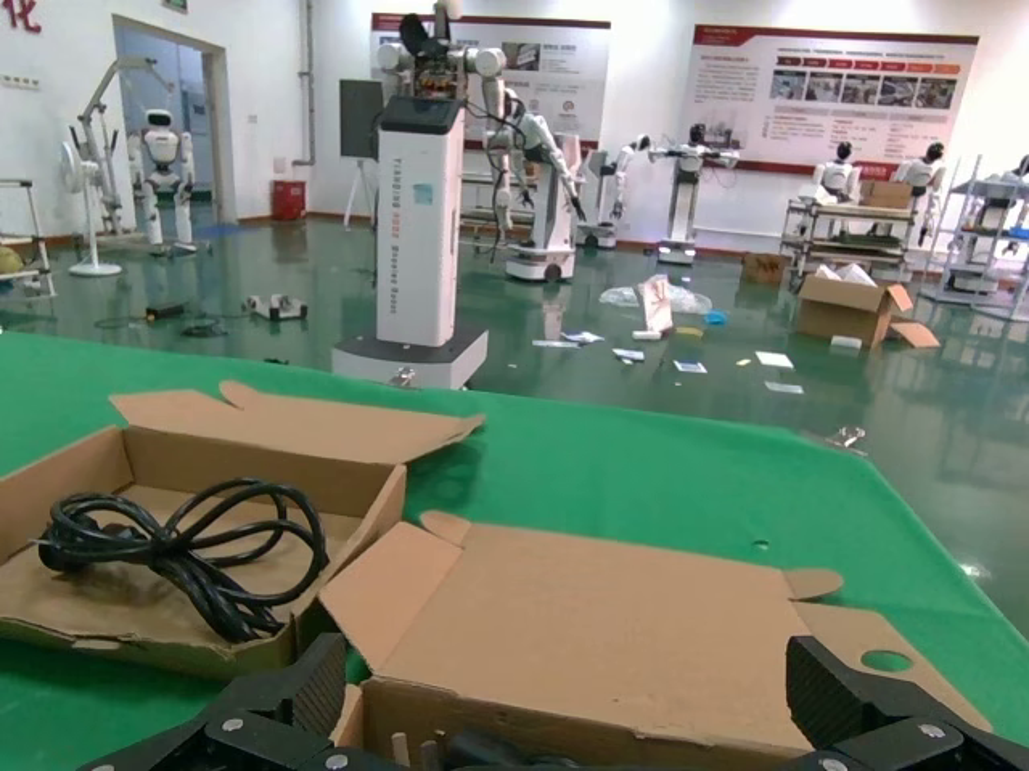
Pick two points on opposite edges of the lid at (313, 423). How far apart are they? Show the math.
Actual size ≈ 31.3 cm
Edges: (111, 396), (454, 443)
Size in pixels = sqrt((454 - 111)^2 + (443 - 396)^2) = 346 px
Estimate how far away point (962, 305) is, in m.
5.743
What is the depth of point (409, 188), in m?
2.449
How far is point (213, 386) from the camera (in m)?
0.755
